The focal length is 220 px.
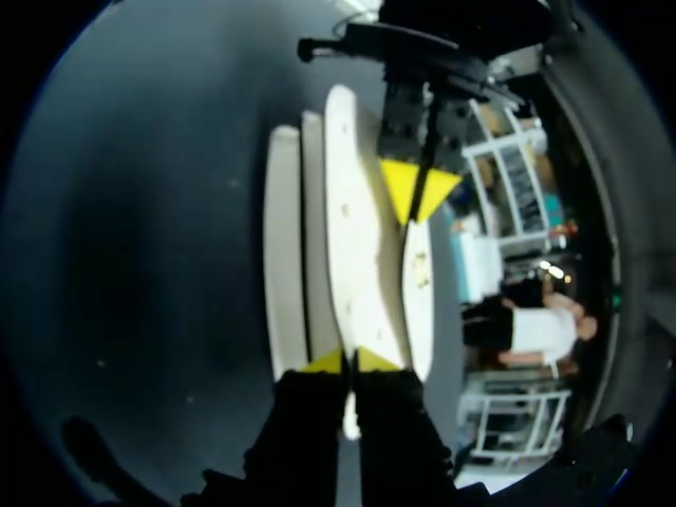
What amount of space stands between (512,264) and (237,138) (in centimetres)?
345.4

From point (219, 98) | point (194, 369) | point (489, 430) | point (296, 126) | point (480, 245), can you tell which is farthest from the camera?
point (489, 430)

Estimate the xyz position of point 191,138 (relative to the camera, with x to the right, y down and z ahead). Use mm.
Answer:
(-100, -79, 102)

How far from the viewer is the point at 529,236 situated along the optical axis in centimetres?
187.6

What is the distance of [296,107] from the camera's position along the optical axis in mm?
175

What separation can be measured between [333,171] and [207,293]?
3.68 inches

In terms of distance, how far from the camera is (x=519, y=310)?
154.5 centimetres

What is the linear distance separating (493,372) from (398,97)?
11.901 ft

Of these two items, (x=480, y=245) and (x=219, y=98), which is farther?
(x=480, y=245)

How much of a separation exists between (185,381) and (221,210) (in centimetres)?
10.2

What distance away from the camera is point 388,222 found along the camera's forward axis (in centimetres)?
13.9

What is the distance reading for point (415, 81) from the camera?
0.09 metres

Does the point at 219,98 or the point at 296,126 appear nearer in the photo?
the point at 219,98

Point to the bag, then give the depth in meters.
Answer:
(354,242), 0.112 meters

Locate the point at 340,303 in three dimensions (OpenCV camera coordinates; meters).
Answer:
(-0.003, 0.019, 0.100)

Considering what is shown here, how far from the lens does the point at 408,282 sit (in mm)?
144

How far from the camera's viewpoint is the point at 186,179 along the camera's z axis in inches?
3.97

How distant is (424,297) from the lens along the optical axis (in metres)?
0.17
